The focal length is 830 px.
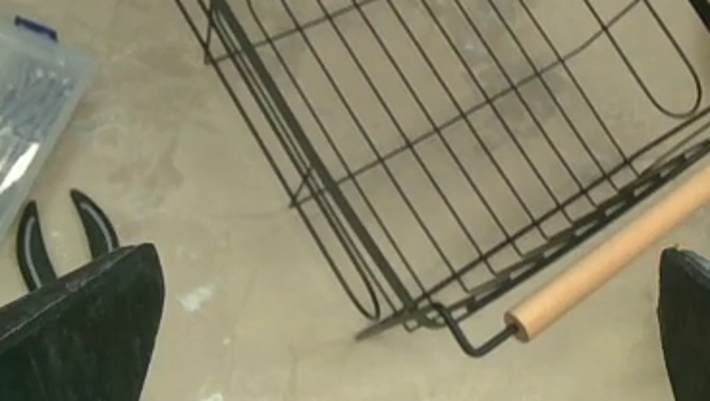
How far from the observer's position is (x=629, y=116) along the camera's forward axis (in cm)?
70.1

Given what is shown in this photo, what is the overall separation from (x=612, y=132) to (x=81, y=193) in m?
0.42

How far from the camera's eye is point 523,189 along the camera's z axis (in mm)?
649

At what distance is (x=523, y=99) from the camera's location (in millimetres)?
674

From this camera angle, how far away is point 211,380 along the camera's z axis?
55.7 cm

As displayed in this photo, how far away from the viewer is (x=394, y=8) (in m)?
0.66

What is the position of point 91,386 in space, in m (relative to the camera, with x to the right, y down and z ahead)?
(-0.036, 0.026, 0.124)

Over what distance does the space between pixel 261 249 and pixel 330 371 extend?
0.10 m

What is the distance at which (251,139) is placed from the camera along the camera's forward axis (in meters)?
0.61

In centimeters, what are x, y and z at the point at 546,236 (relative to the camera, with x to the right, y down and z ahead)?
(15.0, 2.7, 63.9)

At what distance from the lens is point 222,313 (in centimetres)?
57.0

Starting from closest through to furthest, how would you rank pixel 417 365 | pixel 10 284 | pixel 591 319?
pixel 10 284, pixel 417 365, pixel 591 319

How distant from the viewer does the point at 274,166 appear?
605 millimetres

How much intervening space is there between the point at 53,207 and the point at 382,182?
22.3 cm

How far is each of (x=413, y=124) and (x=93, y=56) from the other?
9.24 inches

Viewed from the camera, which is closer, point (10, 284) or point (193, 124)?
point (10, 284)

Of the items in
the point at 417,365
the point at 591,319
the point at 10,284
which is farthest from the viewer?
the point at 591,319

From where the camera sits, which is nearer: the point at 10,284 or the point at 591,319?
the point at 10,284

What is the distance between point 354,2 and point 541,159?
19.5 centimetres

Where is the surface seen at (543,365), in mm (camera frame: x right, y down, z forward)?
(141, 121, 619)

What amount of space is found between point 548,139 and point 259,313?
0.883 ft

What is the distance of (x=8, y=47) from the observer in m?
0.55
